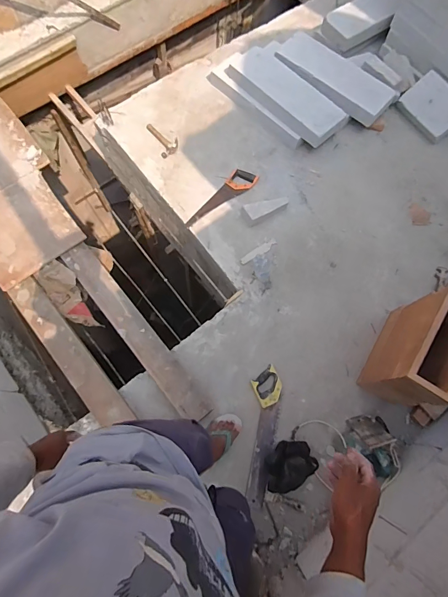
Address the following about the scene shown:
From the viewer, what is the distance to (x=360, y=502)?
53.9 centimetres

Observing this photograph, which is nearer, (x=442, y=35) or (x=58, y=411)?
(x=58, y=411)

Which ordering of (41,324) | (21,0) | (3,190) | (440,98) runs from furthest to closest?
(21,0) > (440,98) > (3,190) > (41,324)

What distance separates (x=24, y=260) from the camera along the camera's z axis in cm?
150.6

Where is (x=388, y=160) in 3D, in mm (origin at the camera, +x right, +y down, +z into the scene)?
(807, -675, 1740)

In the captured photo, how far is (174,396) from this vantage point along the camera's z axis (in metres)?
1.32

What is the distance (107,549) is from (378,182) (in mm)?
1851

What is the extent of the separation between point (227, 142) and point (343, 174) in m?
0.59

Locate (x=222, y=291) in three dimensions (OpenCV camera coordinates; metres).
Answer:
(-0.006, -0.035, 1.655)

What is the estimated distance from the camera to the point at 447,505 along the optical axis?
3.056 feet

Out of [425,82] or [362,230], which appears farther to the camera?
[425,82]

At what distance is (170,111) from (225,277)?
93.9 cm

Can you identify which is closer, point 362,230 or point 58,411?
point 58,411

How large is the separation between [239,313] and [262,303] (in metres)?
0.11

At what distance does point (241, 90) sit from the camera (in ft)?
5.82

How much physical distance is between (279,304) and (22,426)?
1.03m

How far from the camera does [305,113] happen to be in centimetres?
166.2

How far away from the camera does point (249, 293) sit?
1530 mm

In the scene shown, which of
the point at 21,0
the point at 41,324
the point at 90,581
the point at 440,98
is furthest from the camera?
the point at 21,0

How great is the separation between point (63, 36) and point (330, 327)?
7.279 feet

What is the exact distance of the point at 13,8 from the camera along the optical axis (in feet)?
6.76

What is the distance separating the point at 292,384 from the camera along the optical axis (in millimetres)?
1436

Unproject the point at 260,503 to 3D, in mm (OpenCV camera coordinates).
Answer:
(135, 752, 1303)
